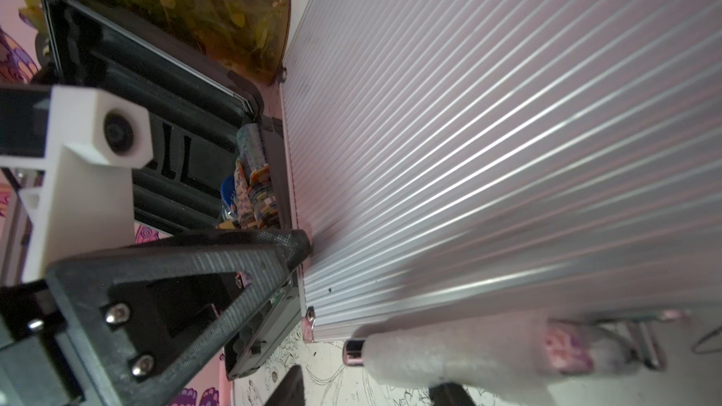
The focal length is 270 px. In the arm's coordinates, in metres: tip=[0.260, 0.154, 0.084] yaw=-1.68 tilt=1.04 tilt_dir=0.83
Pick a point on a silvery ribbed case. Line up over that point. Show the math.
Silvery ribbed case: pixel (510, 159)
Where the gripper would land: (399, 371)
Gap right in the picture: about 0.043 m
Gap up in the picture: about 0.066 m
Picture right, in the arm's axes = (cos(yaw), sin(yaw)) = (cos(-1.68), sin(-1.68)) = (-0.109, -0.994)
Picture up, in the arm's axes = (-sin(yaw), cos(yaw)) = (0.994, -0.109)
Move = gap right * picture right + gap up * picture up = 0.043 * (-0.109, -0.994) + 0.066 * (0.994, -0.109) = (0.061, -0.050) m
Goal = tip + move = (0.260, 0.154) + (0.061, -0.050) = (0.321, 0.104) m
Length of the move = sqrt(0.061^2 + (-0.050)^2) = 0.079 m
Lined up to begin with (within 0.02 m)? 0.079 >= 0.02, so no
